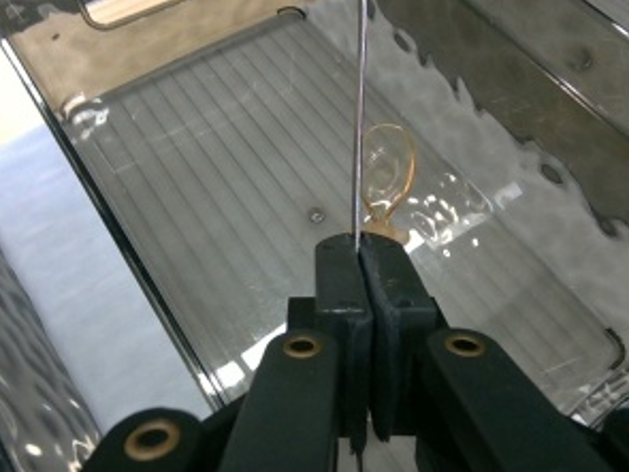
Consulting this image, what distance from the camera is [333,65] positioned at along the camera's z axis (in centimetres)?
25.8

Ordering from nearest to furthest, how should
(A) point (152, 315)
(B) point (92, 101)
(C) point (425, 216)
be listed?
(A) point (152, 315) < (C) point (425, 216) < (B) point (92, 101)

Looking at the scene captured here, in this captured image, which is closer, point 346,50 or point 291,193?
point 291,193

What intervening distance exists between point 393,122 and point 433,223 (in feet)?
0.198

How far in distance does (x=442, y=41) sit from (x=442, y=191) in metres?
0.067

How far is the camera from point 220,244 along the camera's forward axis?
206 mm

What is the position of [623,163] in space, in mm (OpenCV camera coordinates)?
(104, -24, 154)

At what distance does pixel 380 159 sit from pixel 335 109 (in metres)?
0.038

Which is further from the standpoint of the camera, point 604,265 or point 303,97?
point 303,97

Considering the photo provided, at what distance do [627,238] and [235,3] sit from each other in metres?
0.222

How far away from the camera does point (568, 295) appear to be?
20.3cm

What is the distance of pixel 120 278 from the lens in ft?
0.651

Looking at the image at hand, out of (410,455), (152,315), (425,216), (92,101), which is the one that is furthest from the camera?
(92,101)

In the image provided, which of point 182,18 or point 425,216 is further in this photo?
point 182,18

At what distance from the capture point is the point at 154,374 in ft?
0.594

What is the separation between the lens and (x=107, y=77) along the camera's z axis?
242mm

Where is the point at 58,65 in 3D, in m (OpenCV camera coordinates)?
(-0.123, -0.082, 0.222)

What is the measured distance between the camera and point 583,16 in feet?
0.602

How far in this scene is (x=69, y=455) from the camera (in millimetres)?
130

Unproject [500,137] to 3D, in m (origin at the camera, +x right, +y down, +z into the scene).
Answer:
(0.079, -0.042, 0.196)

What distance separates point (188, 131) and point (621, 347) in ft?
0.726

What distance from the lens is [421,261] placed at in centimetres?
20.7

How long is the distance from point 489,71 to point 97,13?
179 millimetres
